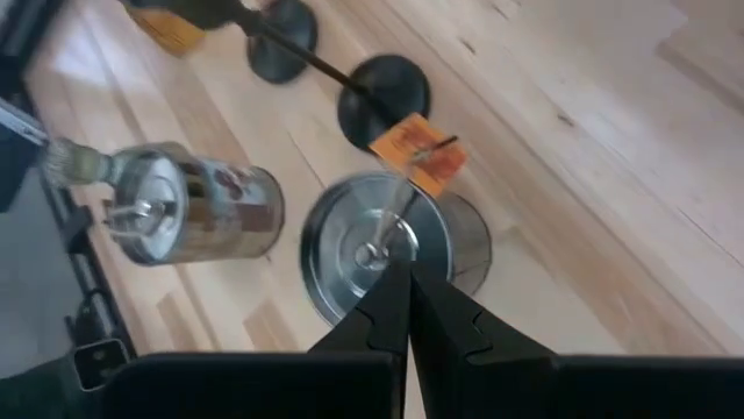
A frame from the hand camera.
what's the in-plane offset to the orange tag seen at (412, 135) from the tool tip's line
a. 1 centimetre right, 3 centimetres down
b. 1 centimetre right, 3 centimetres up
b

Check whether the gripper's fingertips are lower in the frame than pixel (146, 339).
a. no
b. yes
a

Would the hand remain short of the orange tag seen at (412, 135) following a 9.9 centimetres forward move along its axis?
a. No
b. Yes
a

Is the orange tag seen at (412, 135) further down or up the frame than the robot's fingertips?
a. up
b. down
a

